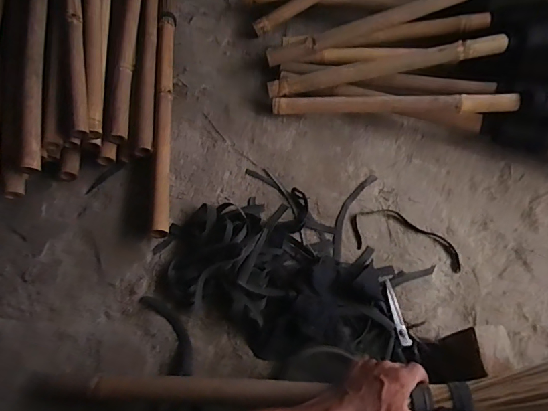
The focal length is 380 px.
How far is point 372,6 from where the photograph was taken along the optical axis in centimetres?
104.8

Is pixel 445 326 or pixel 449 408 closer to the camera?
pixel 449 408

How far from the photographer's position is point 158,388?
584 mm

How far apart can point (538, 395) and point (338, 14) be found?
3.061 ft

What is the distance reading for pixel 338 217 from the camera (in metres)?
0.796

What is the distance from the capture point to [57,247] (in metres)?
0.718

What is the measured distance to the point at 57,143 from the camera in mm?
681

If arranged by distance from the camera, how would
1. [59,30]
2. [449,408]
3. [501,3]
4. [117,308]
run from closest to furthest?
[449,408]
[117,308]
[59,30]
[501,3]

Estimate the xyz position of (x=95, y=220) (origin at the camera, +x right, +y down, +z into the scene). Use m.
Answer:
(-0.363, 0.031, 0.747)

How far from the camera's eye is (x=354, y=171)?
2.800 feet

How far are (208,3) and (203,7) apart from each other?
0.98 inches

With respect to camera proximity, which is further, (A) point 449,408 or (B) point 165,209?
(B) point 165,209

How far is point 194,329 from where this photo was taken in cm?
67.2

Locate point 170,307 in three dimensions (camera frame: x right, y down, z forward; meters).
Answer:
(-0.191, 0.187, 0.687)

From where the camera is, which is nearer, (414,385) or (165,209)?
(414,385)

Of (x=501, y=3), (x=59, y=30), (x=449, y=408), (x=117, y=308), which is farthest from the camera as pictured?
(x=501, y=3)

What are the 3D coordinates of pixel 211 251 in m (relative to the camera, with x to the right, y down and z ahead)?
(-0.115, 0.084, 0.694)

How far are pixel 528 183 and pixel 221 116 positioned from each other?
68.4cm

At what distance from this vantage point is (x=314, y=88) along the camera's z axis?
0.867 m

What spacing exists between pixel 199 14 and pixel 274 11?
224 millimetres

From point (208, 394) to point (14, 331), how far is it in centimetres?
38.3

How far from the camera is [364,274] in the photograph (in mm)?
728

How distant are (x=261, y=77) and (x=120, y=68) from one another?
33.0cm
